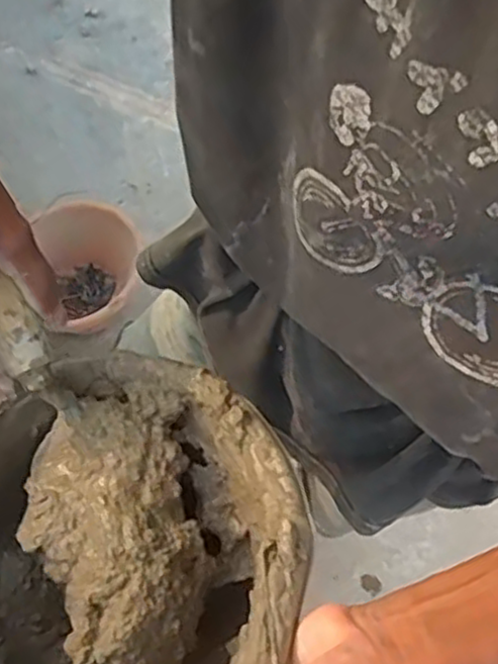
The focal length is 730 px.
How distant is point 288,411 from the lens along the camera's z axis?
1.822 feet

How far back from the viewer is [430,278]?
0.323 metres

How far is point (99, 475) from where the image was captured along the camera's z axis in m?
0.409

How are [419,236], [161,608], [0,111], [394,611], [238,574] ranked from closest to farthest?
[419,236] < [394,611] < [161,608] < [238,574] < [0,111]

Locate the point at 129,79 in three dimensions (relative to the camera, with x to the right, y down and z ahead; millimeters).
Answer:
(-304, -631, 1838)

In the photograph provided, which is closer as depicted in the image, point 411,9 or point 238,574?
point 411,9

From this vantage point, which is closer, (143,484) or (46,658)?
(143,484)

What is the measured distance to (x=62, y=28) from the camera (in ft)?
6.212

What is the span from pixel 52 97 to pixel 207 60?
1588mm

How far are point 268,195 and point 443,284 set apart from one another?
10.4 centimetres

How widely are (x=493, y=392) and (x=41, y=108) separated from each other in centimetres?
164.5

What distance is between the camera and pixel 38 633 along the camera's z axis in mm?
455

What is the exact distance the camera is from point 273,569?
1.138 feet

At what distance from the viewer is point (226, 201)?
39.8cm

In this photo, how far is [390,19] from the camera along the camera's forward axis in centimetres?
25.2

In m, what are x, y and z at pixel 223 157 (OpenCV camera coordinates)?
(-0.014, -0.088, 0.375)

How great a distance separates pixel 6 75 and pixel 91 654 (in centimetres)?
169.6

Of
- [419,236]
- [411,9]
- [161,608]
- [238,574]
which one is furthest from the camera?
[238,574]

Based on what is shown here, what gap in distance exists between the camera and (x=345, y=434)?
503mm

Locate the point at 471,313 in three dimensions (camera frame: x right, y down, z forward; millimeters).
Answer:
(91, -7, 320)

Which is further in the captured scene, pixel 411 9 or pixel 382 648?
pixel 382 648

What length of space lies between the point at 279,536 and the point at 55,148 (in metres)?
1.529

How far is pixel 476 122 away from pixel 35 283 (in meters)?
0.244
